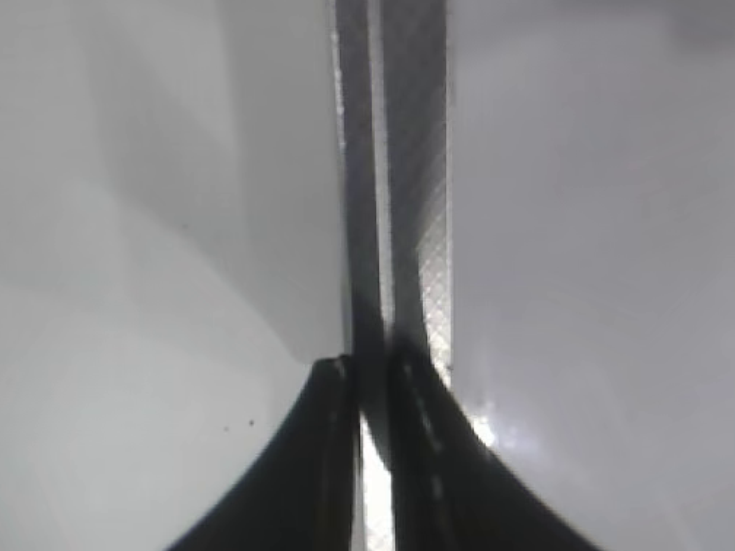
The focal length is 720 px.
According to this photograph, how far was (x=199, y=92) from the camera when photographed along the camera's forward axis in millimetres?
104

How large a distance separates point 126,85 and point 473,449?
7.0cm

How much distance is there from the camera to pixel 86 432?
0.13 m

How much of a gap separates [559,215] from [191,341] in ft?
0.21

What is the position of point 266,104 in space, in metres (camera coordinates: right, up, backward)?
(-0.015, 0.026, -0.105)

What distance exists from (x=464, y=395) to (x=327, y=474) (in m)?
0.05

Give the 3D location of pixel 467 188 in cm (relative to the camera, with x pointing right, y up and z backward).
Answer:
(1.6, 1.4, -11.2)

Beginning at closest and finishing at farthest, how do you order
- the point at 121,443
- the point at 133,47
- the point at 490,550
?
the point at 490,550 < the point at 133,47 < the point at 121,443

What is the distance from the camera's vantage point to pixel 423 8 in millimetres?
98

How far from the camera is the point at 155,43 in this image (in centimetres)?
10.0

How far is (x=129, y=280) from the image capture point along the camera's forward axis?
0.386ft

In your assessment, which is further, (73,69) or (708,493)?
(708,493)

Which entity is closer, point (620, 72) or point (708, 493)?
point (620, 72)

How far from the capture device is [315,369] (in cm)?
11.2

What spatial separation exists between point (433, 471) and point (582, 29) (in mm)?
65

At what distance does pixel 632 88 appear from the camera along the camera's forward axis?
10.7 cm

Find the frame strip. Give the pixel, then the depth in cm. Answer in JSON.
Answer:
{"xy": [411, 115], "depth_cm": 10.5}

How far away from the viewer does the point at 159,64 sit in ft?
0.33
